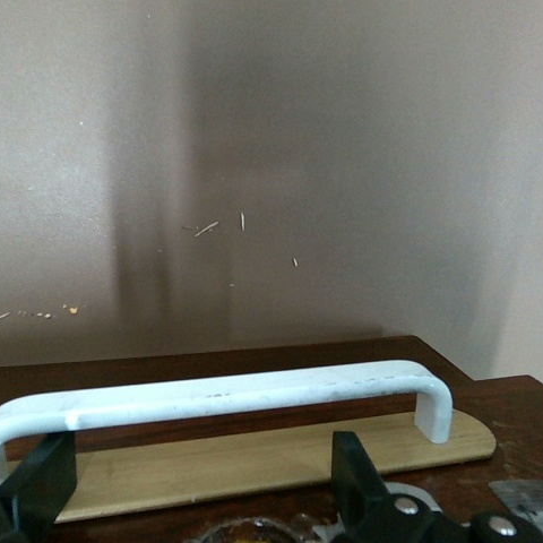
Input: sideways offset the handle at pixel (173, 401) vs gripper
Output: Something like 0.8 centimeters to the left.
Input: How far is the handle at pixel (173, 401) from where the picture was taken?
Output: Maybe 14.4 centimeters.
